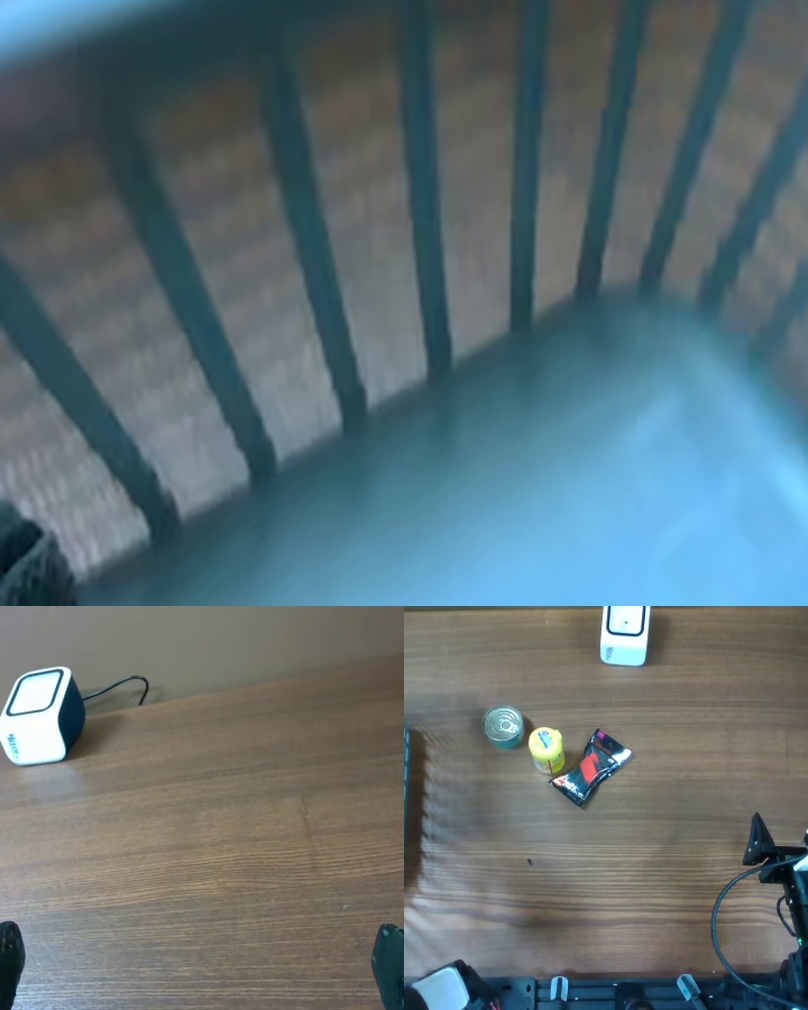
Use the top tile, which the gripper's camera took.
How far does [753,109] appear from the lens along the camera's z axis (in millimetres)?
355

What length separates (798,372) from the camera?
0.418 m

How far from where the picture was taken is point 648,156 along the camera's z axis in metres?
0.388

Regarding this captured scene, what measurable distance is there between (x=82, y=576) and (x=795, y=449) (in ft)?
0.843

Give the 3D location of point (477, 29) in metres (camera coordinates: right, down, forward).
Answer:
(0.020, -0.072, 0.297)

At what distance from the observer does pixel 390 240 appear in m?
0.358

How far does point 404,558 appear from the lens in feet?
1.388

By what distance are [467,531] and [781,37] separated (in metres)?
0.210

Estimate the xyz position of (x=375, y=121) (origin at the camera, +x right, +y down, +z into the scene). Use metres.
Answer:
(-0.007, -0.049, 0.307)

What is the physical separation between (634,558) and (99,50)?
0.272 meters

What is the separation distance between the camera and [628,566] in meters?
0.418

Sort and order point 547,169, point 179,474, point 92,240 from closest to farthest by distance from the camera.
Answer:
point 92,240 < point 547,169 < point 179,474

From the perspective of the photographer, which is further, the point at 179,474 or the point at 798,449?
the point at 798,449

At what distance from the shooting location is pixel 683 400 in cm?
44.2

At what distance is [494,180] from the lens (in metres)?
0.363

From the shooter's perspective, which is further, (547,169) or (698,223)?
(698,223)

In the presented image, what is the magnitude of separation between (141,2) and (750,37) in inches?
7.29

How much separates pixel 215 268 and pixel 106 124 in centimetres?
7.2

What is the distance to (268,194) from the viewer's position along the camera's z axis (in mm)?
307

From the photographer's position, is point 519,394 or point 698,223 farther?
point 519,394

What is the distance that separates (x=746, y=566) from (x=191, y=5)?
29.0cm

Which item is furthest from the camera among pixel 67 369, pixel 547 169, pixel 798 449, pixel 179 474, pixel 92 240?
pixel 798 449

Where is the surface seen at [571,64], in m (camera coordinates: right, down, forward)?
(0.050, -0.071, 0.332)
